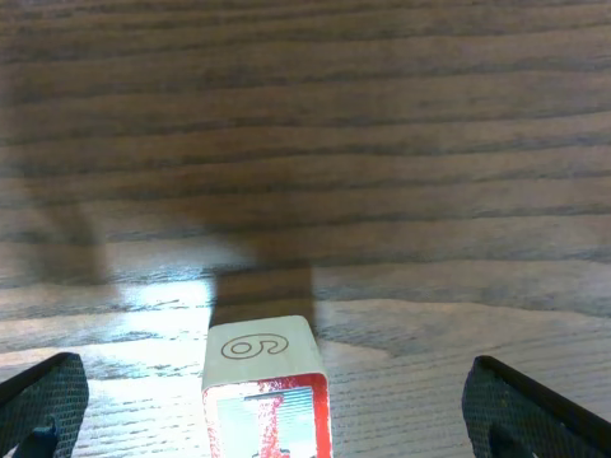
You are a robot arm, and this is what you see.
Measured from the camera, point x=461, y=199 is 13cm away.
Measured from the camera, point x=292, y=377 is 10cm away.
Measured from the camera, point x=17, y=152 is 10cm away.
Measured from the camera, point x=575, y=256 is 14cm away.
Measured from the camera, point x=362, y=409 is 14cm away.
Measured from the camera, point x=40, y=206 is 11cm away.
